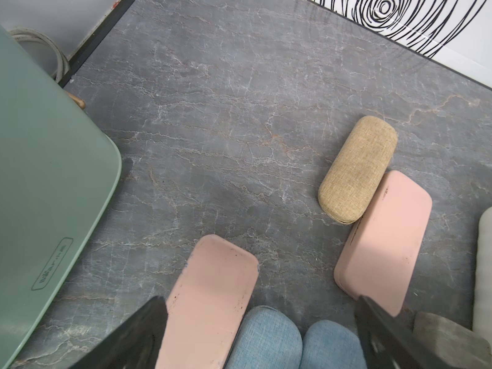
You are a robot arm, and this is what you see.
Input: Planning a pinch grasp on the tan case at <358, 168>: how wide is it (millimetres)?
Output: 59
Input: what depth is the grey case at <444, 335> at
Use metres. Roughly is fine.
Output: 0.22
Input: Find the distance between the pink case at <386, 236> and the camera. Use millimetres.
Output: 241
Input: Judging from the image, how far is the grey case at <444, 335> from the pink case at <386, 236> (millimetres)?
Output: 106
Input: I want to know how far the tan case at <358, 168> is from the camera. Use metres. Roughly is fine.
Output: 0.26
